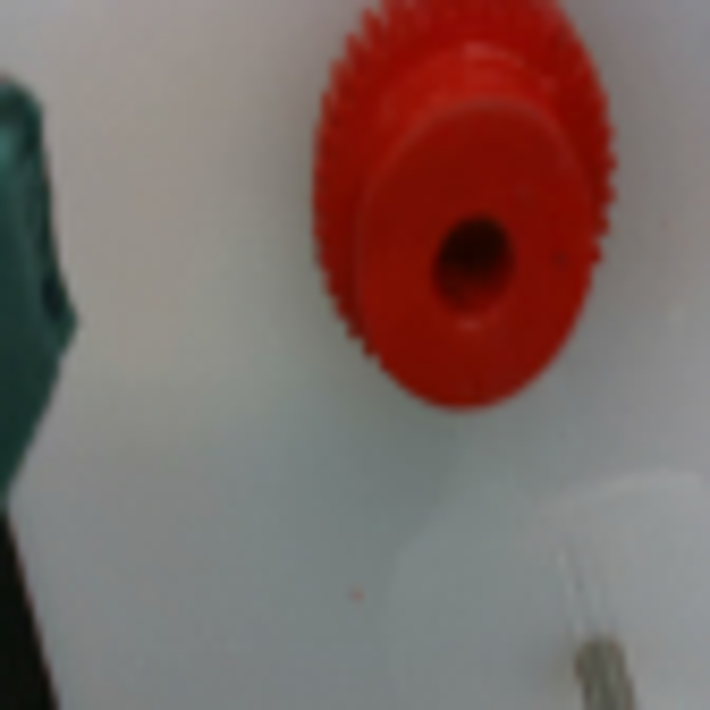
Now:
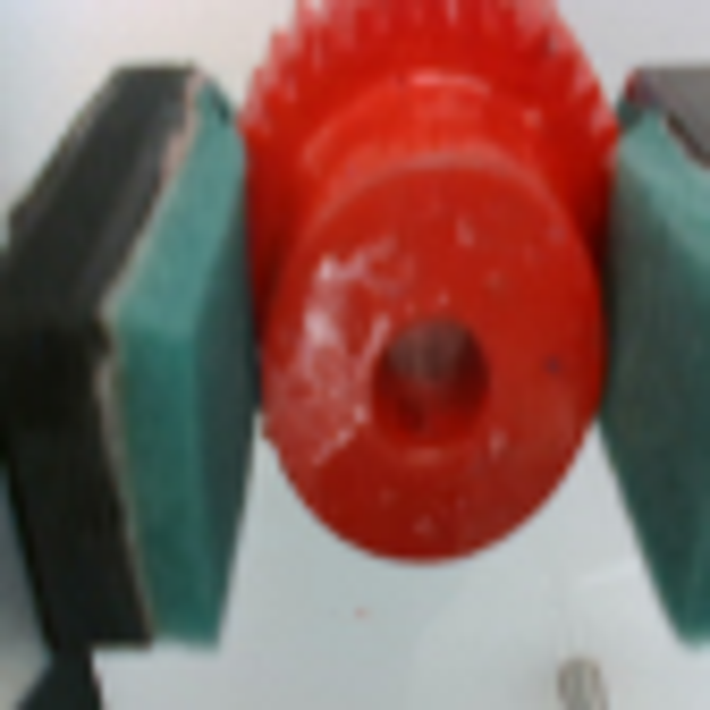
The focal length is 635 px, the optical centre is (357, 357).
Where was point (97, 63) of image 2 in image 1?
out of view
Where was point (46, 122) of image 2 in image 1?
out of view
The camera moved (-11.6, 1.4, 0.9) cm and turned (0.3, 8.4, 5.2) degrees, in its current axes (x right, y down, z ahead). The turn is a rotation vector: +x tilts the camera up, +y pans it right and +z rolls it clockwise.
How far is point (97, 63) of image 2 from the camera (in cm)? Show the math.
In image 1: out of view, so can't triangulate
Estimated depth ≈ 21.9 cm
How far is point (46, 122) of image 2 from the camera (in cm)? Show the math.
In image 1: out of view, so can't triangulate
Estimated depth ≈ 22.3 cm
